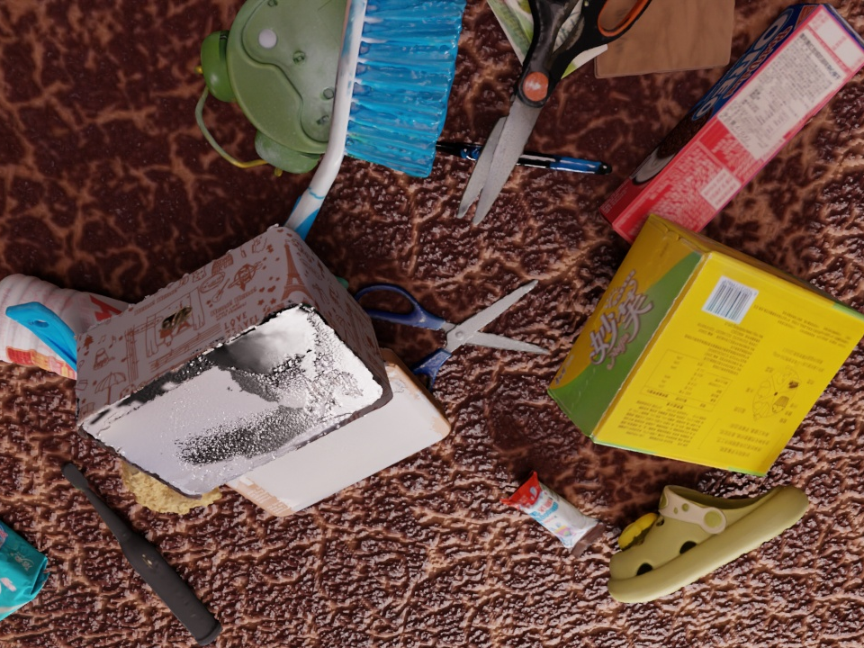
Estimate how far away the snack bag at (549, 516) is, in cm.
74.1
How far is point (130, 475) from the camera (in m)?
0.606
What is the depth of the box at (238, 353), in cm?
61.3
